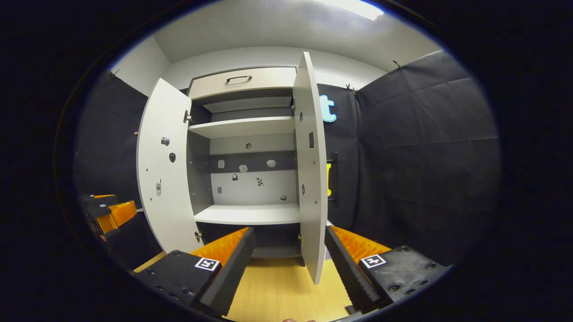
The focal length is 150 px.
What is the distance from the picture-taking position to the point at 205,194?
27.24 inches

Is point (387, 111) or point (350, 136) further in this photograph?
point (350, 136)

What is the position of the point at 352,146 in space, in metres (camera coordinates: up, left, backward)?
(0.172, -0.559, -1.131)

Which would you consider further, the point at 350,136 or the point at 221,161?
the point at 350,136

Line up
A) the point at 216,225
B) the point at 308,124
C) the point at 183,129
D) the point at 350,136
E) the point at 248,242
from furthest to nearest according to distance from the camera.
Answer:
the point at 350,136
the point at 216,225
the point at 183,129
the point at 308,124
the point at 248,242

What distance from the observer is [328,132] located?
3.666 ft

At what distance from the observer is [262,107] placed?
0.799 metres

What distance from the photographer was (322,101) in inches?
44.06

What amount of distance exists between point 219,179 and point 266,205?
337mm

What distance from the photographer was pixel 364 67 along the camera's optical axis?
1292mm

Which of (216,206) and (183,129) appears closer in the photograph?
(183,129)

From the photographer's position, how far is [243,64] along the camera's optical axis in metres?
1.033

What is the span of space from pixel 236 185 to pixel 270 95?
60.3 cm

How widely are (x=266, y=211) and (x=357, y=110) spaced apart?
1.224 metres

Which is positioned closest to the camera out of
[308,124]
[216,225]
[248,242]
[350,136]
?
[248,242]

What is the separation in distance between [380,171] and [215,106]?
1.213 m

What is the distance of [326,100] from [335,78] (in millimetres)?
443

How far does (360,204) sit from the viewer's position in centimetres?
108.7

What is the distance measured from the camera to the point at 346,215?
3.670ft

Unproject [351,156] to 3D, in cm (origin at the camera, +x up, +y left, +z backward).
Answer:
(8.0, -54.6, -112.9)

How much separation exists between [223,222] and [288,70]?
83.4 centimetres

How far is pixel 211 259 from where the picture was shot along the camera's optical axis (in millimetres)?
74

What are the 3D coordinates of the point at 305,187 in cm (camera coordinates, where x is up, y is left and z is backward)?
(-7.8, -5.4, -42.6)
